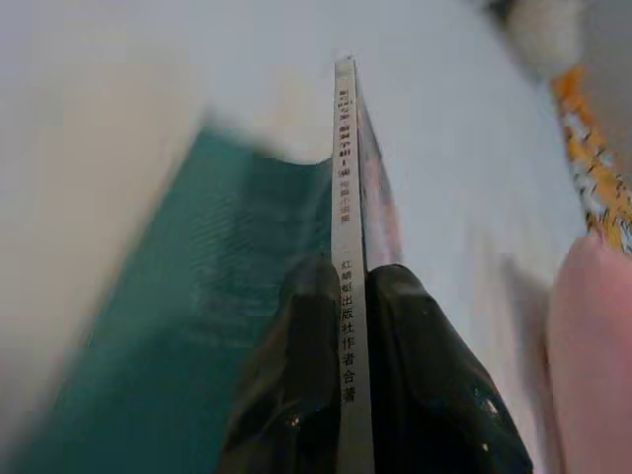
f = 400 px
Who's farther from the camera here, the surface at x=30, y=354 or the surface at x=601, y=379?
surface at x=601, y=379

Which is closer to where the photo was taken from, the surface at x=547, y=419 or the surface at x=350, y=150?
surface at x=350, y=150

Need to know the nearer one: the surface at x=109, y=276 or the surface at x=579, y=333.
surface at x=109, y=276

